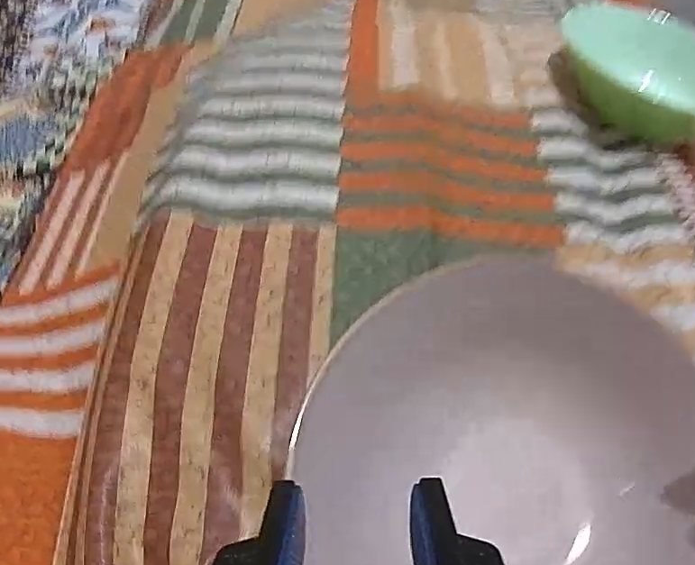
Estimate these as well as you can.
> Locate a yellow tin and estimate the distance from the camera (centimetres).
No yellow tin in this image.
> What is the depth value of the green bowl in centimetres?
35.3
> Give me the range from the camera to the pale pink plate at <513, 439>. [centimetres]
17.7
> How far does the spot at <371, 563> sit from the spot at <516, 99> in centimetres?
29.4
